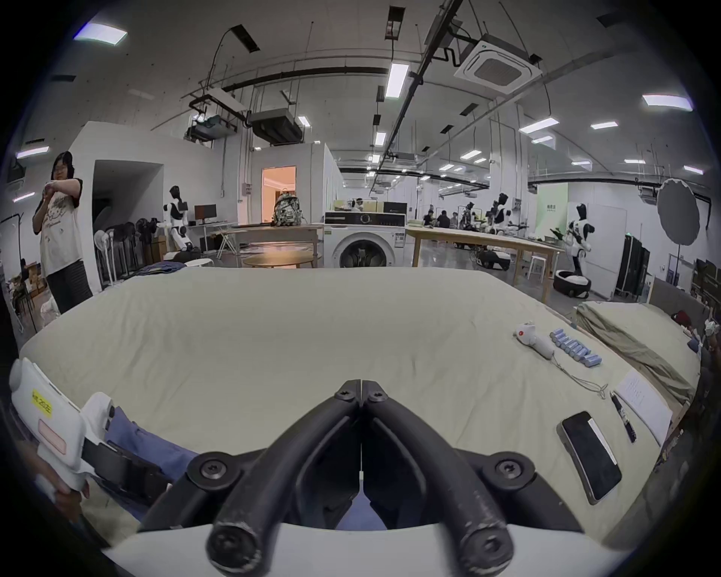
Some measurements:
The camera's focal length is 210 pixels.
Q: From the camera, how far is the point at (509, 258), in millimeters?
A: I'd estimate 3530 millimeters.
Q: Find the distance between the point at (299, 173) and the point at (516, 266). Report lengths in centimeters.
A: roughly 592.8 centimeters
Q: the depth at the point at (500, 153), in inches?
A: Around 183.2 inches.
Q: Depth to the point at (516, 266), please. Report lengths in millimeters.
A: Looks like 2209 millimeters.
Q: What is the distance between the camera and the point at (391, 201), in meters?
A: About 7.782 meters from the camera.
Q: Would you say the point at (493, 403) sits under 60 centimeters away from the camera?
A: yes
